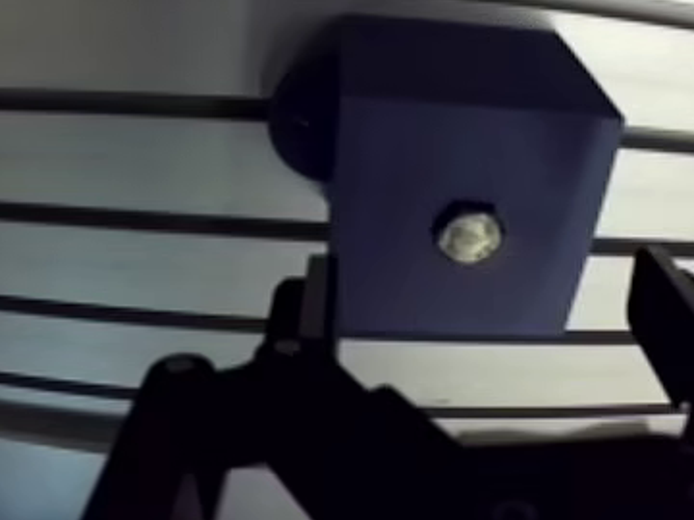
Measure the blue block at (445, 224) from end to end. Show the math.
Actual span ≈ 9.8 cm
Edge pixels: (445, 22), (445, 334)
Apparent span = 334 − 22 = 312 px
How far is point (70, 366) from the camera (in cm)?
32.2
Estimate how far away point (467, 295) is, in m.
0.212
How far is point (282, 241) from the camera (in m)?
0.287
